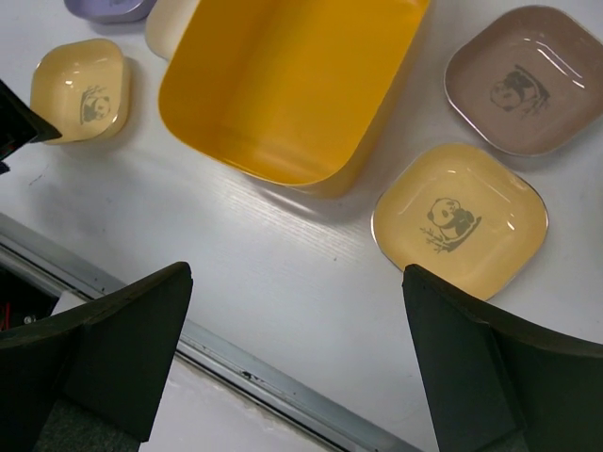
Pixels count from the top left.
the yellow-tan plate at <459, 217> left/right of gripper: right
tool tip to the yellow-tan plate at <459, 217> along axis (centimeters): 17.4
